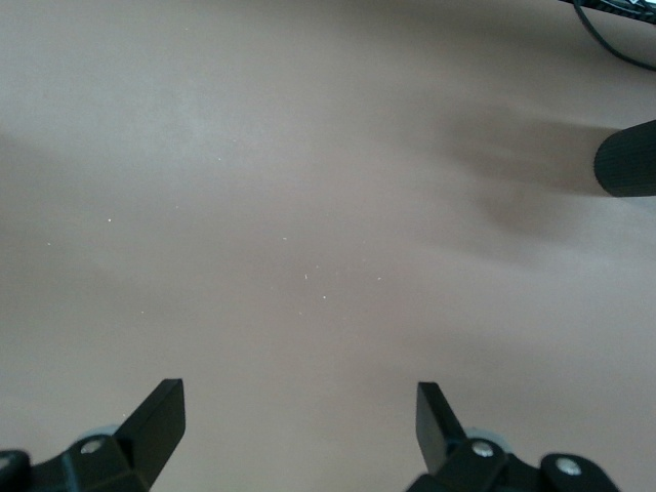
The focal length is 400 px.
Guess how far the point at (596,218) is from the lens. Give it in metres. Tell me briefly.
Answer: In this image, the depth of the point at (596,218) is roughly 0.572 m.
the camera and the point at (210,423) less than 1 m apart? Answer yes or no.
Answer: yes
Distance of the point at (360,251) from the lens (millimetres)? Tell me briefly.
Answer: The range from the camera to the point at (360,251) is 587 mm.
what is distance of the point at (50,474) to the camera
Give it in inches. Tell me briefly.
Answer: In camera coordinates, the point at (50,474) has a depth of 4.0 in.
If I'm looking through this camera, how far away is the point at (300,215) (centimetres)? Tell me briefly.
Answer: The distance from the camera to the point at (300,215) is 58.5 cm.
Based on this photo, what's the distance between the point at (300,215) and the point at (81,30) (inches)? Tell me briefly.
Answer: From the point at (300,215) to the point at (81,30) it is 16.4 in.
